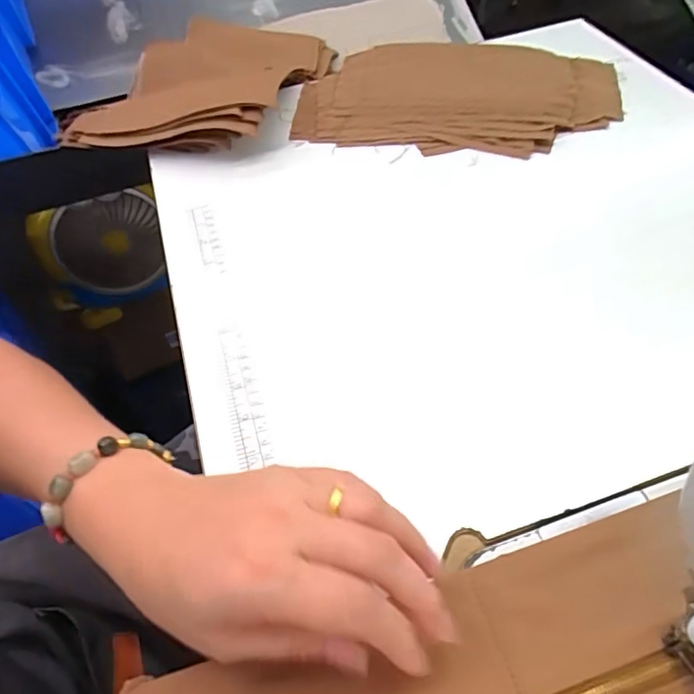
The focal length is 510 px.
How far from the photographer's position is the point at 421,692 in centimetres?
23.3

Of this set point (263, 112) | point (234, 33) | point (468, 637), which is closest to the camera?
point (468, 637)

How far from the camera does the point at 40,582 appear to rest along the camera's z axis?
39.6 centimetres

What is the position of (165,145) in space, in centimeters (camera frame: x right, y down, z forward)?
(-17.6, -19.5, 49.9)

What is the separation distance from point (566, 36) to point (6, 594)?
2.649ft

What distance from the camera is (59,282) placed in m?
0.814

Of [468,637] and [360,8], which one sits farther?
[360,8]

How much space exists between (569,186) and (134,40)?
0.600 m

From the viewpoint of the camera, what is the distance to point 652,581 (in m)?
0.253

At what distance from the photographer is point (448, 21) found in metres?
0.785

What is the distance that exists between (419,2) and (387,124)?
41.3 centimetres

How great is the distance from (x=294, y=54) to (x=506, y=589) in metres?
0.731

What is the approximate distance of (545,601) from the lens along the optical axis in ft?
0.835

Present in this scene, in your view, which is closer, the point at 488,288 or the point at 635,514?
the point at 635,514

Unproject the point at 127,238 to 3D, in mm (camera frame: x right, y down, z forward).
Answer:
(-351, -175, 825)

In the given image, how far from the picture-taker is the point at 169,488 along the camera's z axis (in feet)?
0.832

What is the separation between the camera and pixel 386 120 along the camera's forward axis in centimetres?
50.9

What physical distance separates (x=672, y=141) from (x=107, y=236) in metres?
0.767

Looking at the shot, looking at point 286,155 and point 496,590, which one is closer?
point 496,590

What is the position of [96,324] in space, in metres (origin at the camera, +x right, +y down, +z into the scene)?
(-0.439, -0.040, 0.901)

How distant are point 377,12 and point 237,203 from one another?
0.464 meters

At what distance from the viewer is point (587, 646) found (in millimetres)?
242

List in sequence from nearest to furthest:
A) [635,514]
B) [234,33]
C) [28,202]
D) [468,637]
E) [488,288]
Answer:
[468,637] → [635,514] → [488,288] → [28,202] → [234,33]
